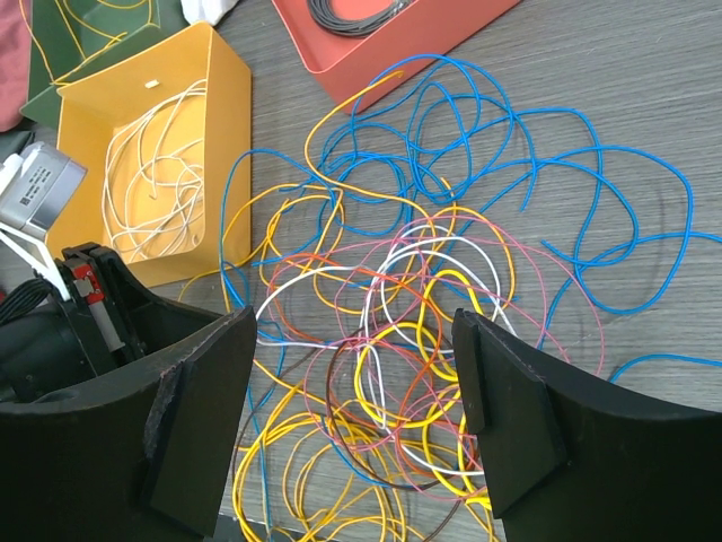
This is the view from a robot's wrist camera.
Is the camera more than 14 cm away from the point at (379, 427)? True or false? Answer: True.
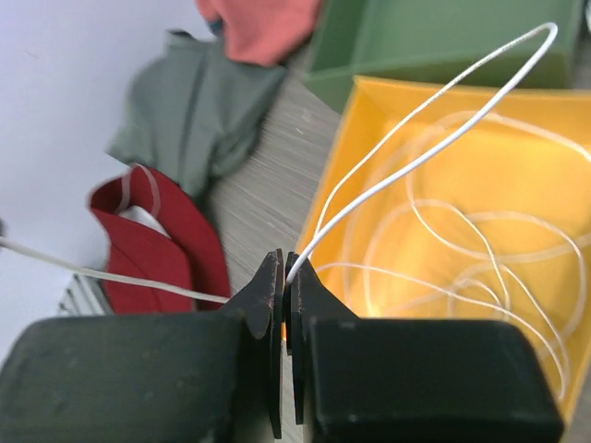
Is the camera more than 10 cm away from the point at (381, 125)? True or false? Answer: True.
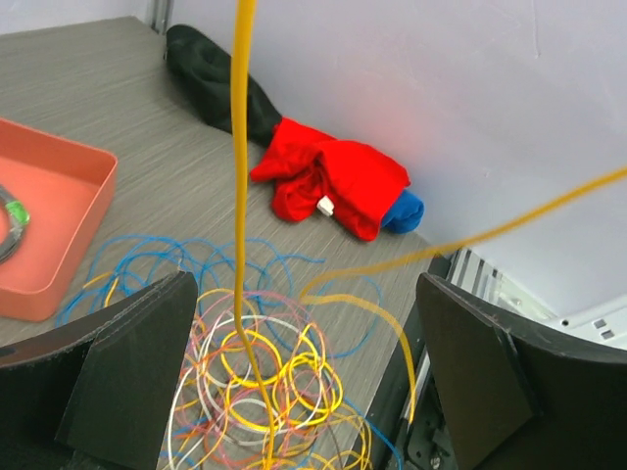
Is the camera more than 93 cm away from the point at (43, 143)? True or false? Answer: False.
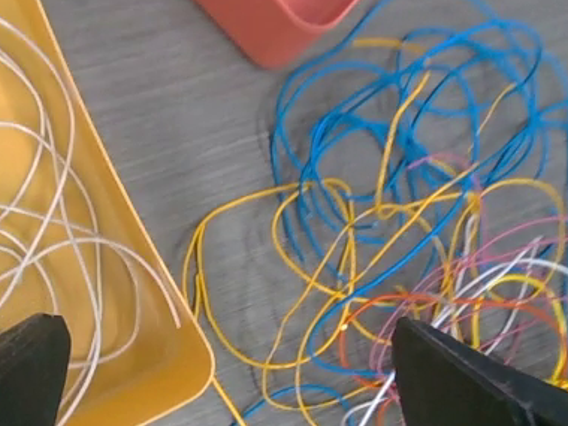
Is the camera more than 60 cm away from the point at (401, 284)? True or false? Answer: False.
